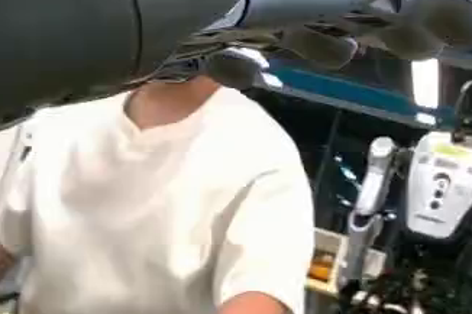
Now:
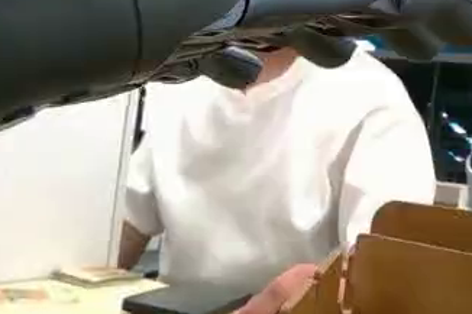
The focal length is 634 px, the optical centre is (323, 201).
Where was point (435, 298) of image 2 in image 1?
out of view
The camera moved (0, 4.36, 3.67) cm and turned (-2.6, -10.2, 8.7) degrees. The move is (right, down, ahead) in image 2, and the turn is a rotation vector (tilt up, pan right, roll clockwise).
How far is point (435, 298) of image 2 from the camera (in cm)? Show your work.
In image 1: out of view, so can't triangulate
Depth ≈ 23.5 cm
